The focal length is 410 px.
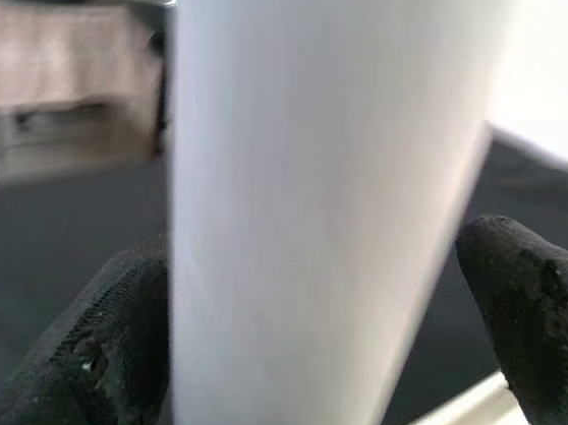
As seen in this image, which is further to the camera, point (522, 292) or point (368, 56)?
point (522, 292)

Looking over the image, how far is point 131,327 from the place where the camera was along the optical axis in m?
0.066

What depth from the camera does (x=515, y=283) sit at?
0.237 feet

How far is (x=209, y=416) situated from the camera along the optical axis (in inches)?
2.72

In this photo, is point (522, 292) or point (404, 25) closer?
point (404, 25)

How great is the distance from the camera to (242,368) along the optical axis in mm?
63

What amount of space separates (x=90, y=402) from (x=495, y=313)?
0.069 meters

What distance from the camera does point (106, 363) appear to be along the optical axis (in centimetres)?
6.2

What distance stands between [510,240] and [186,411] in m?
0.068

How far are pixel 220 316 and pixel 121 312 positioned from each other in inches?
0.65

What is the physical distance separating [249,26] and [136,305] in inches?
1.84

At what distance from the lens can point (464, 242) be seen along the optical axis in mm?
88

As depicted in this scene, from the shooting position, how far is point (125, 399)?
0.218 ft

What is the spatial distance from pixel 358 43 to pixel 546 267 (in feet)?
0.166

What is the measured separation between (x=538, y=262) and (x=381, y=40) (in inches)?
1.96

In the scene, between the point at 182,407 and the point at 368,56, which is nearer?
the point at 368,56

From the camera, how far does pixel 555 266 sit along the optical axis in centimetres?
6.7

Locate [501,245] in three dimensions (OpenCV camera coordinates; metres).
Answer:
(0.043, 0.006, 0.080)

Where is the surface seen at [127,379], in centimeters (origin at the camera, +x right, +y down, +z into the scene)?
(-2.5, 2.6, 6.7)

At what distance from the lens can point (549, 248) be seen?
0.242 feet

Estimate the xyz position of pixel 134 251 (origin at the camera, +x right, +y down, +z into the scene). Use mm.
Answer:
(-27, 7, 77)
